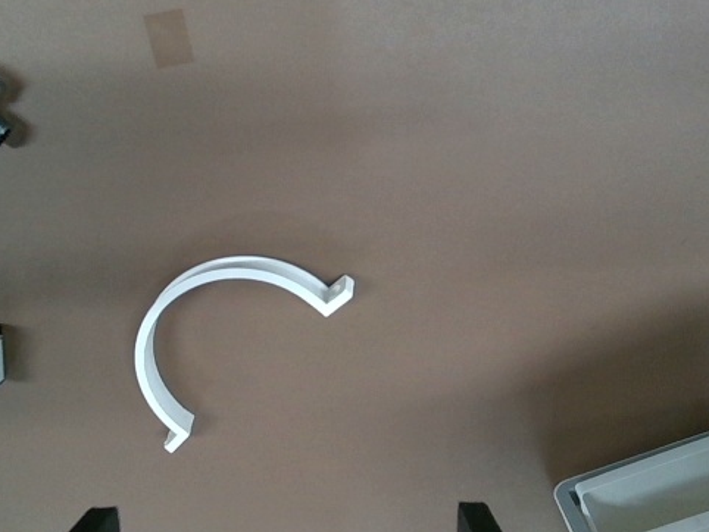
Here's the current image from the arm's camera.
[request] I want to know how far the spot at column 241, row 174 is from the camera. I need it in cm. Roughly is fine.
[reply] 38 centimeters
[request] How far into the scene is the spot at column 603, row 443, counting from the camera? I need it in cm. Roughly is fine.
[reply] 48 centimeters
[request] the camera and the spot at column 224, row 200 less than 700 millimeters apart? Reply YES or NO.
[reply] YES
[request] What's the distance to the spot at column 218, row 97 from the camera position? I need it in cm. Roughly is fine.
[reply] 36 centimeters
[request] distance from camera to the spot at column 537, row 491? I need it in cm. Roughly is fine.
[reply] 50 centimeters
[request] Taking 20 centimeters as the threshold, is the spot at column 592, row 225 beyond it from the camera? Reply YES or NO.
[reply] YES
